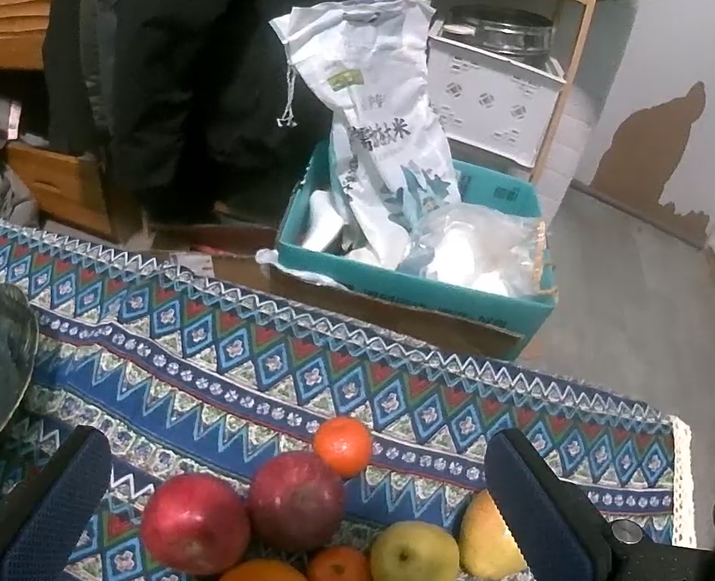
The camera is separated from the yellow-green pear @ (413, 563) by 24.9 centimeters.
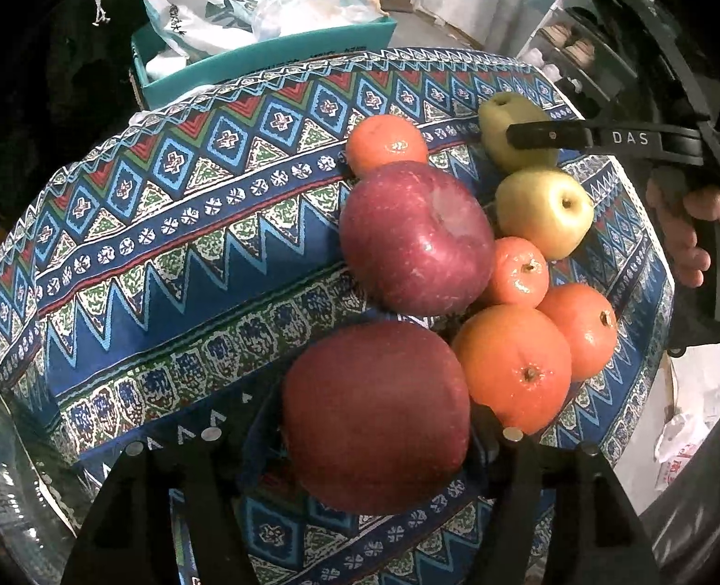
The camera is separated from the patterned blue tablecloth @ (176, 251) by 12.6 centimeters.
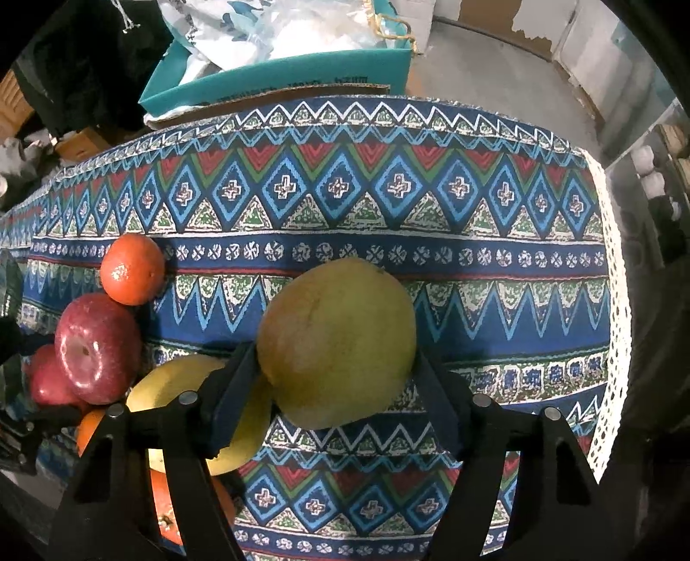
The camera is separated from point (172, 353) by 15.2 centimeters.
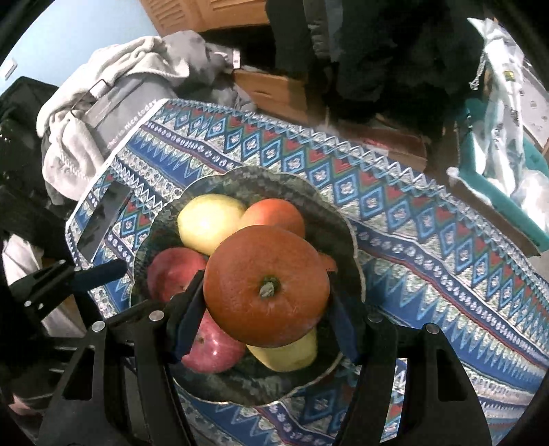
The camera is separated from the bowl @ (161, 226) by 23.4 centimeters.
